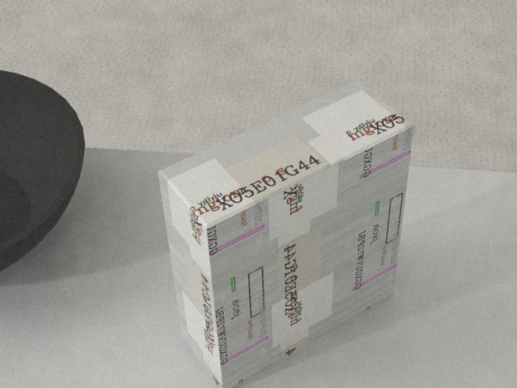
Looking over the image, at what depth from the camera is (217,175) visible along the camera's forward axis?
0.273m

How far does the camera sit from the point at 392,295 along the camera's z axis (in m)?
0.348

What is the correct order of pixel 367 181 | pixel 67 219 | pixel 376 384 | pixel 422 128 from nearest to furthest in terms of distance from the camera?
pixel 367 181 → pixel 376 384 → pixel 67 219 → pixel 422 128

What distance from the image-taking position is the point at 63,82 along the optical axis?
1604mm

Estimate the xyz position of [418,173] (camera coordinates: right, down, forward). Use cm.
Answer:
(6.9, -0.9, 39.5)

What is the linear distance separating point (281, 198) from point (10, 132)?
0.174m

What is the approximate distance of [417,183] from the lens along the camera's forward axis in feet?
1.283

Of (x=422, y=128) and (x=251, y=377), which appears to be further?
(x=422, y=128)

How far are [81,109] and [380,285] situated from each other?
50.10 inches

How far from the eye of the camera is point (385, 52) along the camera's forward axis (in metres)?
1.638

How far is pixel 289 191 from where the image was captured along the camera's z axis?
271 millimetres

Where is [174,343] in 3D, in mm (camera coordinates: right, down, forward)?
(-31, 55, 337)

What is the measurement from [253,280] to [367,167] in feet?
0.165

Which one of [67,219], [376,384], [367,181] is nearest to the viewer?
[367,181]

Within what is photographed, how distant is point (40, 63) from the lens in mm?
1643

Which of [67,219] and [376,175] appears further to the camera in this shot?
[67,219]

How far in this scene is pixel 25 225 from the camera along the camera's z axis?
0.375 m

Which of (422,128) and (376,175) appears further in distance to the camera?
(422,128)

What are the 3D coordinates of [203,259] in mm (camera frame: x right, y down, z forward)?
(-17, 19, 274)

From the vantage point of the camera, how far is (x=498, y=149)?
4.763ft

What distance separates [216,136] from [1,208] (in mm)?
1117

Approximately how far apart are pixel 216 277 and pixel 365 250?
64mm

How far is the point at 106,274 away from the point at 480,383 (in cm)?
14.7
